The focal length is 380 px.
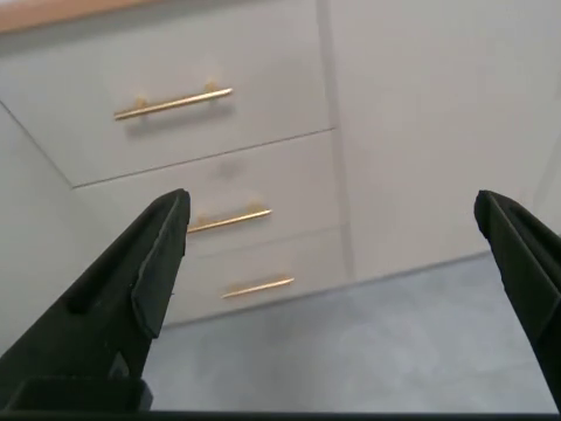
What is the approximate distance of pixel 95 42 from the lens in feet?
1.474

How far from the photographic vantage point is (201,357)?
95.6 cm

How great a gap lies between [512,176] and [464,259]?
301 mm

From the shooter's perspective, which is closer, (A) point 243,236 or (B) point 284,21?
(B) point 284,21

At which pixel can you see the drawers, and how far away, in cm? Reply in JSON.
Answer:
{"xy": [268, 164], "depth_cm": 62.6}

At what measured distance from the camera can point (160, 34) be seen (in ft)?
1.487

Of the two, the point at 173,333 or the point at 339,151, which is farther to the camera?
the point at 173,333

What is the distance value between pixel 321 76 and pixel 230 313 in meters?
0.681

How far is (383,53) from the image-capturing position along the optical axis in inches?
20.37

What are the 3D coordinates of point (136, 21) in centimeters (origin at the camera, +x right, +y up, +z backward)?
(-16.1, 21.2, -43.9)

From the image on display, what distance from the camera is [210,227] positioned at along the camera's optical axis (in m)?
0.695

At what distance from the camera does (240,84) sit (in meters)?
0.517

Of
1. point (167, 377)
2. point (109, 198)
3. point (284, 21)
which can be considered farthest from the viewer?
point (167, 377)

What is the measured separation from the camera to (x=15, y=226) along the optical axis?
2.096 ft

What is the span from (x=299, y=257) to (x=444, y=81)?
0.452 m

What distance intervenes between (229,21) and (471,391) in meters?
0.892

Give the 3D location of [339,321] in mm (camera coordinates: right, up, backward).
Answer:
(150, -277, -951)

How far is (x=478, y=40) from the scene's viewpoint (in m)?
0.526
